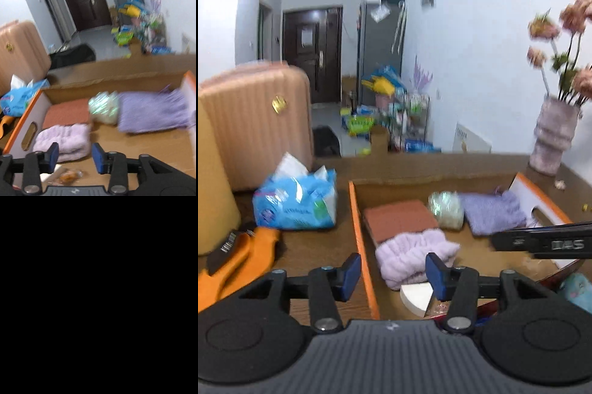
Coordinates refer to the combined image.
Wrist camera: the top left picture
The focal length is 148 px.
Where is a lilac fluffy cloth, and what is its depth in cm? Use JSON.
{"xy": [64, 142], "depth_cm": 24.5}
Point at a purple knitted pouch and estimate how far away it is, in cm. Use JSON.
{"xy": [153, 113], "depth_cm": 23.5}
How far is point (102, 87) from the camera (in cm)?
29.7
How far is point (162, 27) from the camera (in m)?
1.411
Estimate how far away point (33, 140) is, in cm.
29.1
